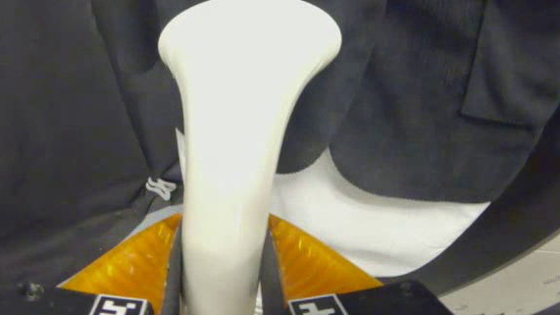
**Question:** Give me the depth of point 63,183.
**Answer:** 92.4 centimeters.

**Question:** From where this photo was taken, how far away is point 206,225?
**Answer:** 11.7 centimeters.

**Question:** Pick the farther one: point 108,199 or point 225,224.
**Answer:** Point 108,199.

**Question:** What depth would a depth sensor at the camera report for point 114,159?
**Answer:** 109.2 centimeters.

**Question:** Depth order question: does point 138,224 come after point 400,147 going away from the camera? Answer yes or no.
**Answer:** Yes.

